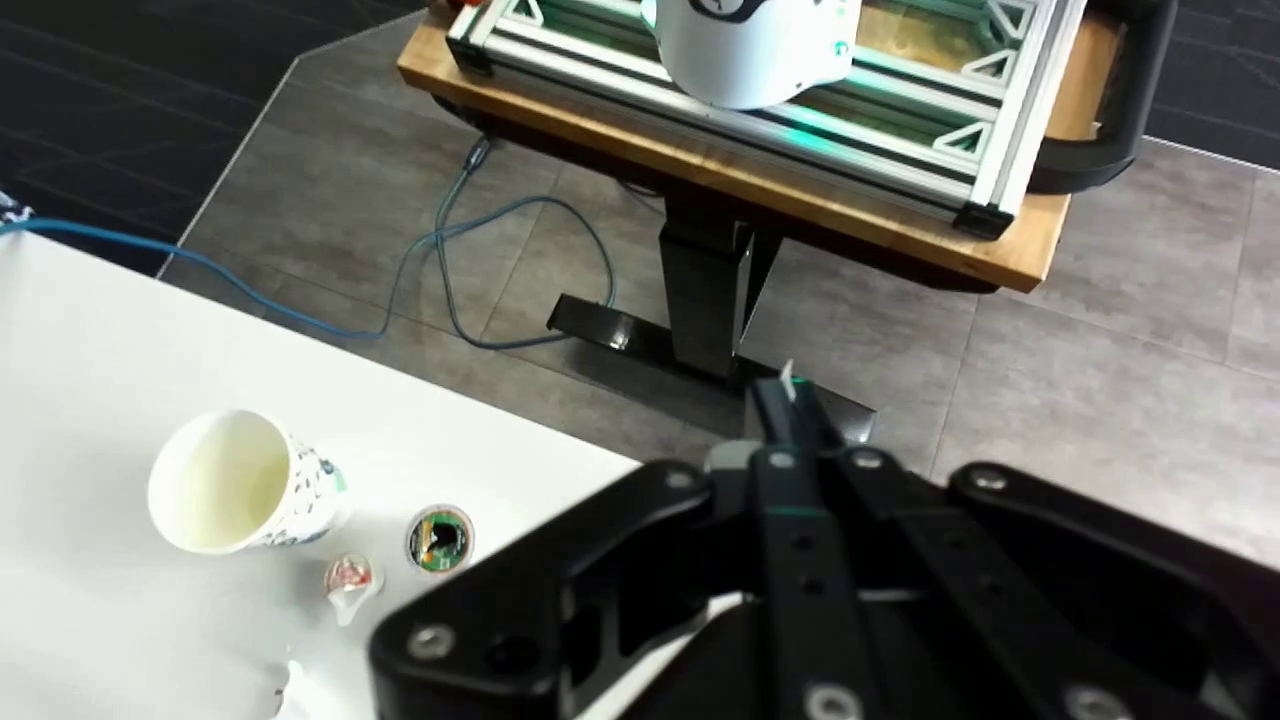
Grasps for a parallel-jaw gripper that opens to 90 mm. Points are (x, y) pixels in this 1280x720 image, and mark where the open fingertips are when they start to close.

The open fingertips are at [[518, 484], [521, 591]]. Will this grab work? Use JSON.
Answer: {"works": false, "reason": "misses"}

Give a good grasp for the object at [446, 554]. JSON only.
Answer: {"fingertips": [[442, 593], [465, 495]]}

